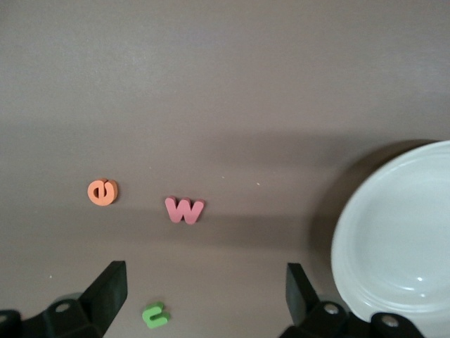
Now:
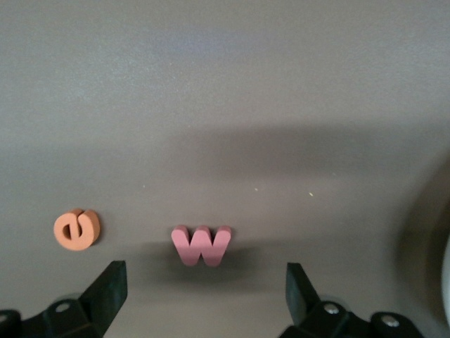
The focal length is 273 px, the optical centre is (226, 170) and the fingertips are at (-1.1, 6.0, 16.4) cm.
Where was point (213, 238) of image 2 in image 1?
[191, 206]
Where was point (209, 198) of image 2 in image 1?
[192, 179]
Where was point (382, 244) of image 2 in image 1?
[299, 224]
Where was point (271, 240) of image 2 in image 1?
[229, 211]
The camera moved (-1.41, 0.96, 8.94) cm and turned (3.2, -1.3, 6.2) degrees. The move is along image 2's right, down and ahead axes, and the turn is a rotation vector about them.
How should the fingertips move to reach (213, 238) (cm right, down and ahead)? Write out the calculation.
Match in image 1: (191, 206)
Lens distortion: small
Without the rotation = (191, 206) rotated by (-3.2, 1.3, -6.2) degrees = (202, 225)
Shift in y = 225 − 238 = -13 px
Pixels from centre = 225 − 170 = 55 px
Depth = (focal length × move down − pixels from centre × move ahead) ÷ shift = (273 × 0.96 − 55 × 8.94) ÷ (-13) = (262.08 − 491.7) ÷ (-13) = -229.62 ÷ (-13) = 17.7 cm
Right of the camera = (x − centre x) × depth ÷ focal length = (213 − 226) × 17.7 ÷ 273 = -0.8 cm
Down from the camera = (y − centre y) × depth ÷ focal length = (238 − 170) × 17.7 ÷ 273 = 4.4 cm
From the fingertips = (right, down, depth) − fingertips = (-0.8, 4.4, 17.7) − (-1.1, 6.0, 16.4) = (0.3, -1.6, 1.3) cm
Is that point where the fingertips would close? maybe
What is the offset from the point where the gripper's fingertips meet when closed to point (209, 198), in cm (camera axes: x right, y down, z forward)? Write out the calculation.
Match in image 1: (192, 179)
Lens distortion: small, but the parallax is too slight for a reliable depth
Depth by eye ≈ 16.9 cm
Right of the camera = (x − centre x) × depth ÷ focal length = (209 − 226) × 16.9 ÷ 273 = -1.1 cm
Down from the camera = (y − centre y) × depth ÷ focal length = (198 − 170) × 16.9 ÷ 273 = 1.7 cm
From the fingertips = (right, down, depth) − fingertips = (-1.1, 1.7, 16.9) − (-1.1, 6.0, 16.4) = (0.0, -4.3, 0.5) cm
Is that point where the fingertips would close? no
